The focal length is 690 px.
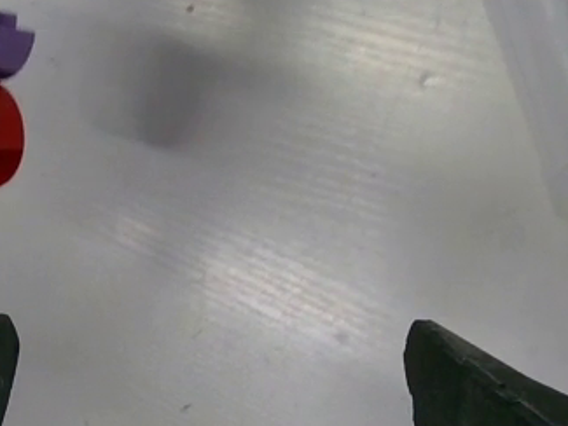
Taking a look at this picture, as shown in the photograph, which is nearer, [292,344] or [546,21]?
[546,21]

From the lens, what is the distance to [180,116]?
30.7cm

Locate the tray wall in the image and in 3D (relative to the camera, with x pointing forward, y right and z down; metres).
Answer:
(551, 61), at (0.217, 0.081, -0.046)

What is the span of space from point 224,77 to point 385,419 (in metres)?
0.159

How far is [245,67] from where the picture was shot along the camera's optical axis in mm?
296

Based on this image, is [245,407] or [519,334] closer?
[519,334]

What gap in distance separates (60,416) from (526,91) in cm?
26.3

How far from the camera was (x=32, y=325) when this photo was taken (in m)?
0.341

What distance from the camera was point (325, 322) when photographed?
11.26 inches

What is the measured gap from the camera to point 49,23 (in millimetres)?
331

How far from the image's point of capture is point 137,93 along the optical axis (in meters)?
0.315

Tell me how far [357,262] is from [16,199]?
0.179 m

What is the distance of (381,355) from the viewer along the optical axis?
0.913 ft

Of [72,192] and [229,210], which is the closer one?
[229,210]

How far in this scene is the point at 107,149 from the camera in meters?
0.322

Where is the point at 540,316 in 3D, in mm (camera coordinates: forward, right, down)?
(257, 94, 38)

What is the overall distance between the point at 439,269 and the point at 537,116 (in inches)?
2.80

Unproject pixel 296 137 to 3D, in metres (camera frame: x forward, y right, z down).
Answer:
(0.288, 0.005, -0.031)
